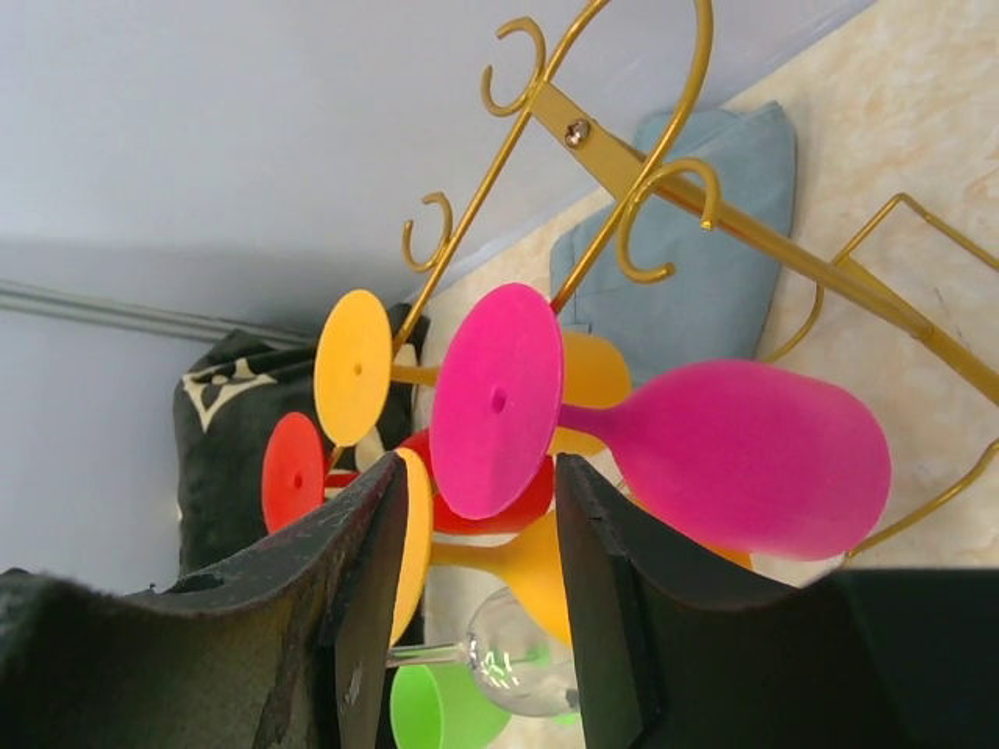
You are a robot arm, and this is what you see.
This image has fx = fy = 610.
How far away from the fingertips is the gold rack at column 632, row 175?
A: 3.7 inches
B: 5.4 inches
C: 2.5 inches
A
